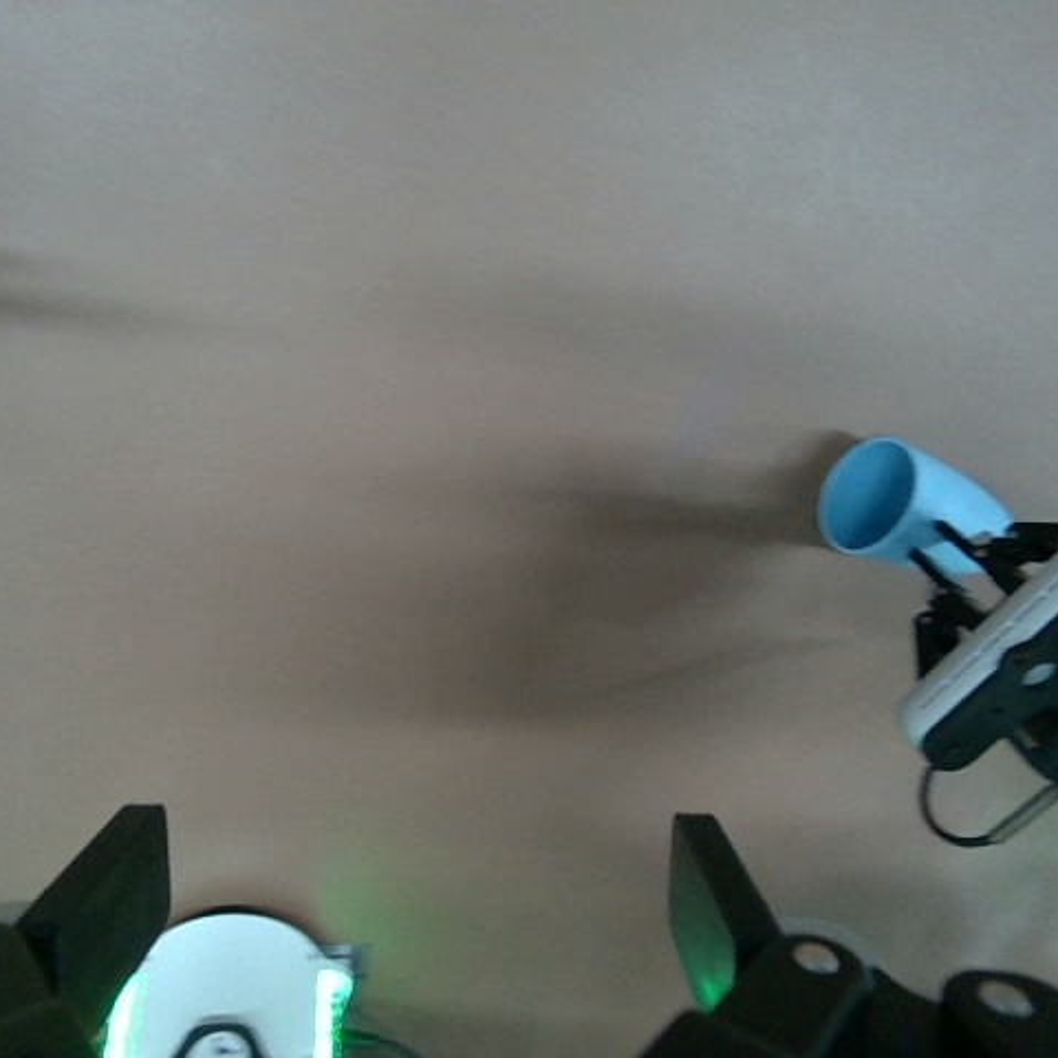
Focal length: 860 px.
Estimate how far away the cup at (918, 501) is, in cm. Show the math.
True size ≈ 6.9 cm
Endpoints: (887, 560), (940, 461)
Apparent size = √((940 - 887)² + (560 - 461)²) = 112 px
Depth = focal length · true size / apparent size = 860 · 6.9 / 112 = 53.0 cm
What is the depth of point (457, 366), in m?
0.51
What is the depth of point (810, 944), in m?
0.11
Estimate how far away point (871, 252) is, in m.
0.53
